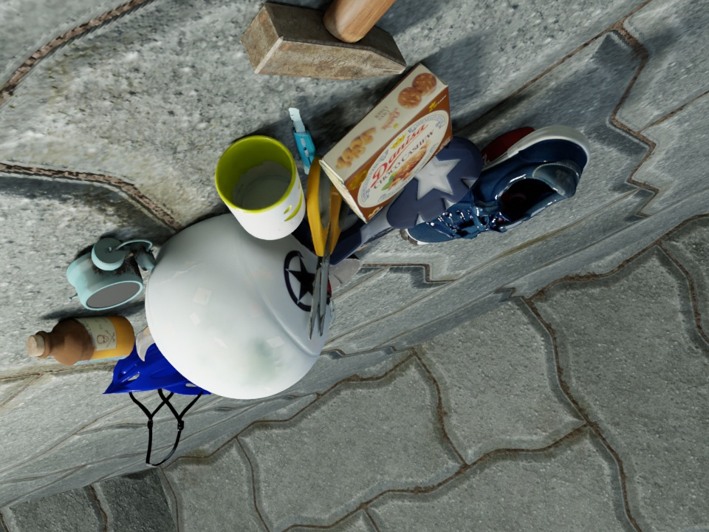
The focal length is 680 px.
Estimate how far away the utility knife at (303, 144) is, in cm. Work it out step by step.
Edge pixels: (289, 107), (309, 171)
True size across the line of sight ≈ 7.2 cm
Apparent size = √((309 - 289)² + (171 - 107)²) = 67 px
Distance = focal length × true size / apparent size = 680 × 7.2 / 67 = 73.1 cm
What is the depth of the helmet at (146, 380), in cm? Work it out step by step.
Edge pixels: (112, 371), (181, 433)
True size across the line of sight ≈ 16.5 cm
Apparent size = √((181 - 112)² + (433 - 371)²) = 93 px
Distance = focal length × true size / apparent size = 680 × 16.5 / 93 = 120.6 cm
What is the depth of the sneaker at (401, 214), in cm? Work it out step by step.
Edge pixels: (311, 249), (480, 152)
True size across the line of sight ≈ 26.3 cm
Apparent size = √((480 - 311)² + (249 - 152)²) = 195 px
Distance = focal length × true size / apparent size = 680 × 26.3 / 195 = 91.7 cm
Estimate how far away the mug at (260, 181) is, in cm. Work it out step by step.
Edge pixels: (261, 135), (261, 239)
True size across the line of sight ≈ 11.1 cm
Apparent size = 239 - 135 = 104 px
Distance = focal length × true size / apparent size = 680 × 11.1 / 104 = 72.6 cm
